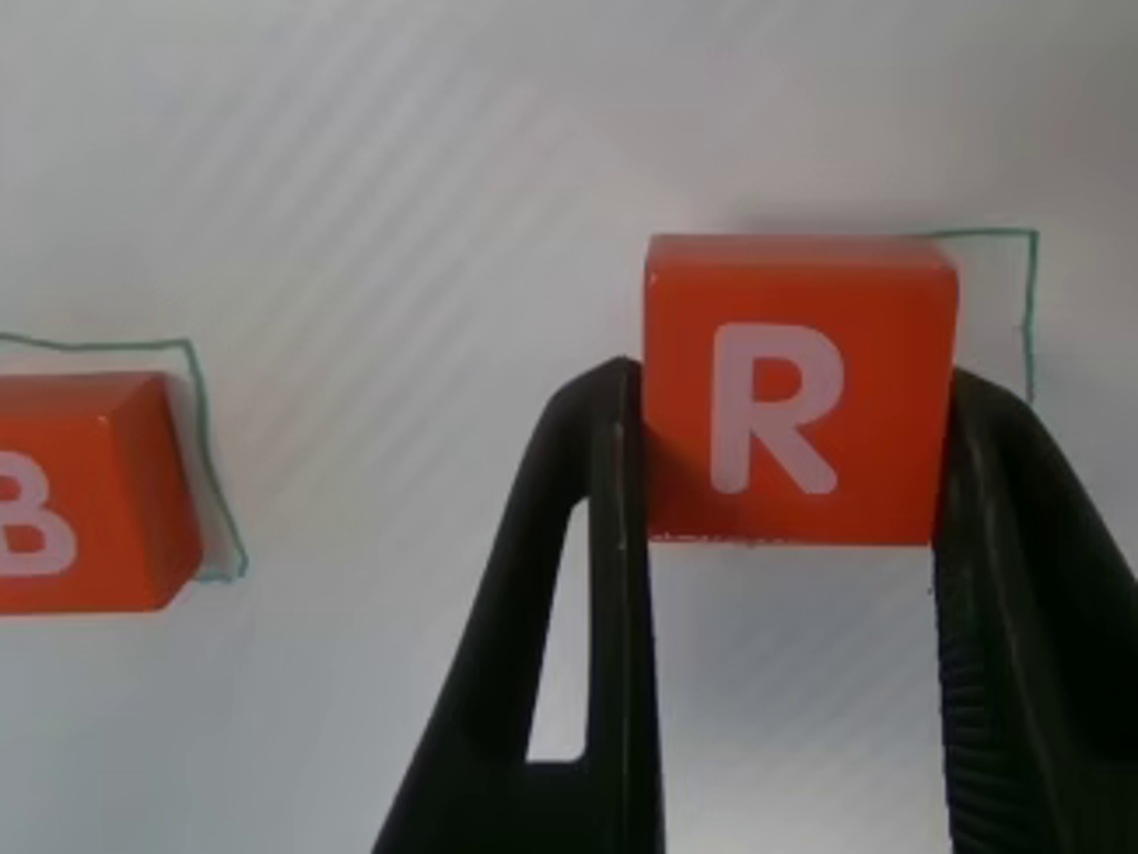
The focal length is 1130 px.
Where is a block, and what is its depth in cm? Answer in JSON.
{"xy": [793, 323], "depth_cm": 10.9}
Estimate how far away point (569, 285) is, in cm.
14.6
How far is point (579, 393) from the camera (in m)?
0.119
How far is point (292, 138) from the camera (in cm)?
13.9
